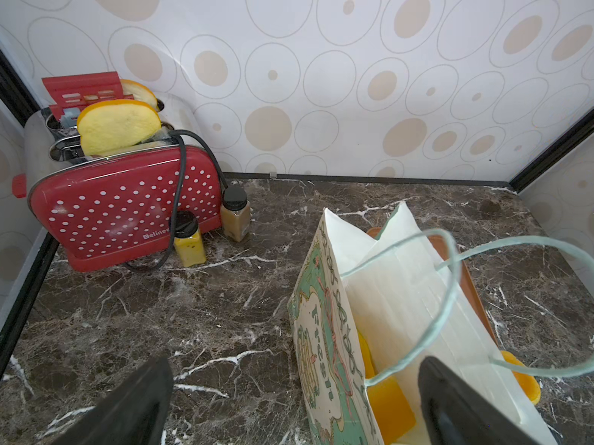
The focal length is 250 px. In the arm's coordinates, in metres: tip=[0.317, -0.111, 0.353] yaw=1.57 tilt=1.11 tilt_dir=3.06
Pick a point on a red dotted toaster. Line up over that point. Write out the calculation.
Red dotted toaster: at (101, 202)
Going straight down, the gripper lands at: (254, 412)
Error right in the image ~ -0.232 m
Error up in the image ~ 0.216 m
Image right, in the arm's axes = (cos(yaw), sin(yaw)) = (cos(1.57), sin(1.57)) = (0.001, 1.000)
Image up, in the arm's axes = (-sin(yaw), cos(yaw)) = (-1.000, 0.001)
Move = error right * image right + error up * image up = -0.232 * (0.001, 1.000) + 0.216 * (-1.000, 0.001) = (-0.216, -0.232) m
Target = tip + move = (0.317, -0.111) + (-0.216, -0.232) = (0.101, -0.343) m
Distance to move = sqrt((-0.216)**2 + (-0.232)**2) = 0.317 m
Lined up before the move (within 0.02 m)? 0.317 >= 0.02, so no
